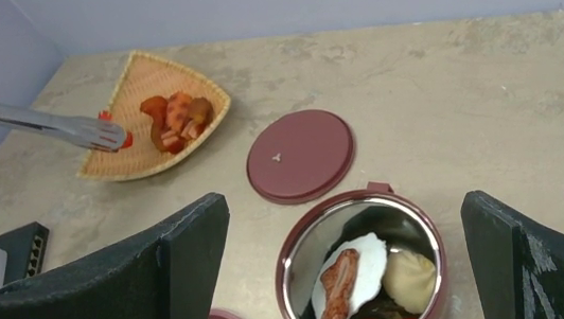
Based on this photo, what's the distance between the point at (335, 261) and the lunch box bowl near (294, 242)? Round it.
4 cm
Where along the depth axis is the orange tray near (131, 81), counting from the camera? Round it.
76 cm
distance camera the lunch box bowl near (294, 242)
Round it.
42 cm
Tell me how far it is between the orange tray near (131, 81) and the point at (351, 171). Round it.
40 cm
camera to the point at (562, 27) longer than camera to the point at (75, 201)? Yes or no?
no
I'd like to know which is nearer the camera: the point at (156, 189) or the point at (335, 261).
the point at (335, 261)
